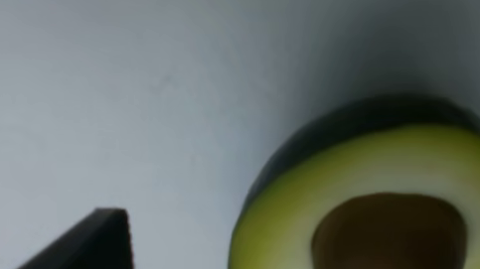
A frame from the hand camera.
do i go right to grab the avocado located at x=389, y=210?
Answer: yes
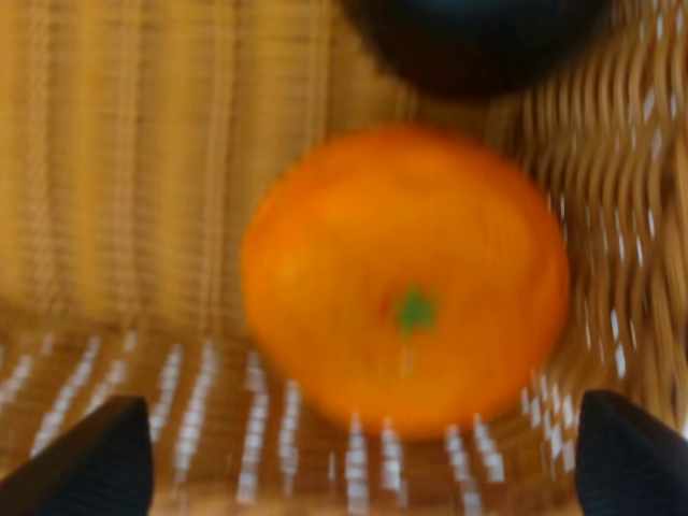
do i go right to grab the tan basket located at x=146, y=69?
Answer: no
